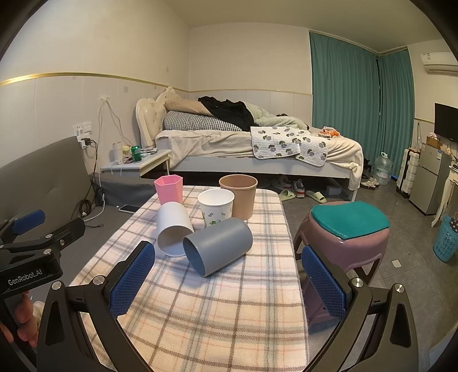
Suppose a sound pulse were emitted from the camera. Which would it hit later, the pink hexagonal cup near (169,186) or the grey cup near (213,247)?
The pink hexagonal cup
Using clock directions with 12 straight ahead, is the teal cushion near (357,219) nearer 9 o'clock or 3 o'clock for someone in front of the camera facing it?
9 o'clock
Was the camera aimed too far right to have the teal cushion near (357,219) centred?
No
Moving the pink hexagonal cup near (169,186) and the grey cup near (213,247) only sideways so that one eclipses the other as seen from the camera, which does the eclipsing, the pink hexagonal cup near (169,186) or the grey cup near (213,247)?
The grey cup
